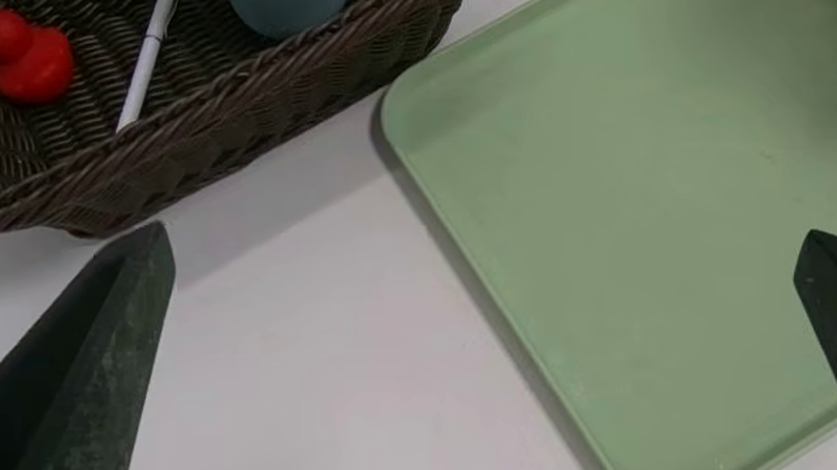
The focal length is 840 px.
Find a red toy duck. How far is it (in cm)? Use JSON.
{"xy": [30, 54], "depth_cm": 45.6}
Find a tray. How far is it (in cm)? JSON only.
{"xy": [690, 112], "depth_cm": 43.5}
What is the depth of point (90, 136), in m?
0.47
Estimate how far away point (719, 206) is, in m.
0.41
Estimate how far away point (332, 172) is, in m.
0.46
